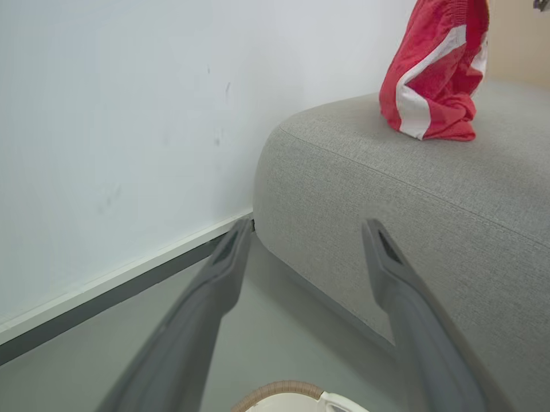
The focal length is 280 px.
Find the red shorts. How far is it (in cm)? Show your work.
Pixel: (436, 75)
Endpoints: (393, 60), (484, 74)
Apparent span = sqrt((484 - 393)^2 + (74 - 60)^2) = 92 px
Real span ≈ 11.7 cm
Depth = focal length * real span / apparent span = 280 * 11.7 / 92 = 35.6 cm
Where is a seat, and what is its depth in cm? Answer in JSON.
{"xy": [452, 229], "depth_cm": 29.0}
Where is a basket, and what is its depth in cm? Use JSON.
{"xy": [281, 388], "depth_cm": 28.9}
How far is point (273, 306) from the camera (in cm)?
52.9
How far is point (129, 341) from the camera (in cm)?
44.0
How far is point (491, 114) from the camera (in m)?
0.471
